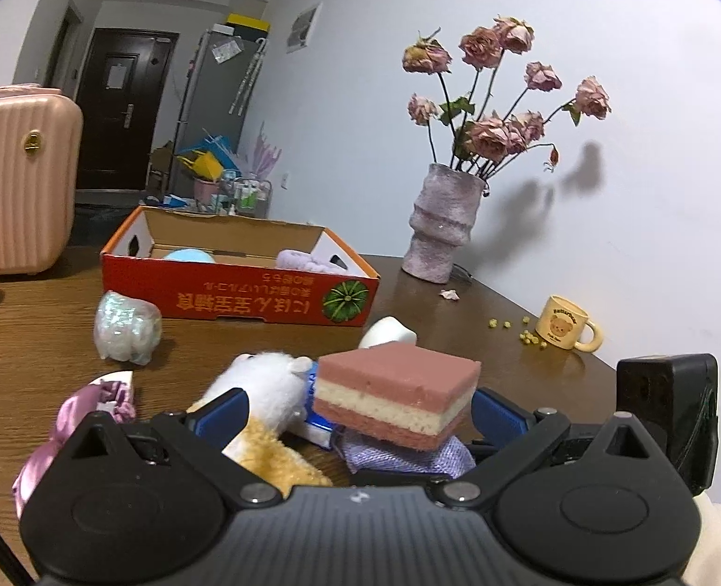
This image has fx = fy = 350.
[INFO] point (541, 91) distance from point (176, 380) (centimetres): 93.9
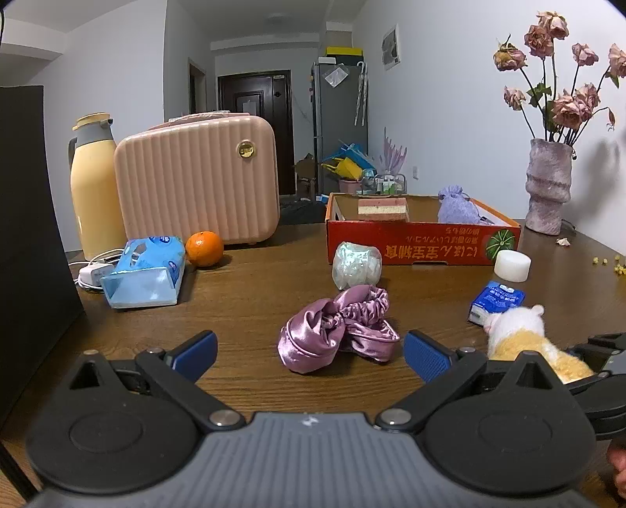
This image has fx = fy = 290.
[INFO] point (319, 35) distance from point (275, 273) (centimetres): 459.4
